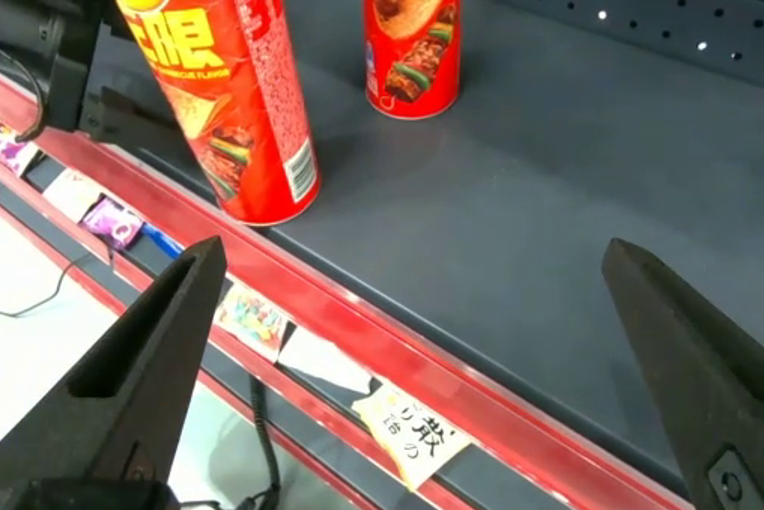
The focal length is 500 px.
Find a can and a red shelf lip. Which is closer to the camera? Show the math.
Can: pixel (214, 42), depth ≈ 19.6 cm
Red shelf lip: pixel (561, 461), depth ≈ 24.0 cm
Compare the depths: 19.6 < 24.0
Closer: can
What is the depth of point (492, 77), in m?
0.363
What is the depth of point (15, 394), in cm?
122.9
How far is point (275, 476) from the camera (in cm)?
104.7
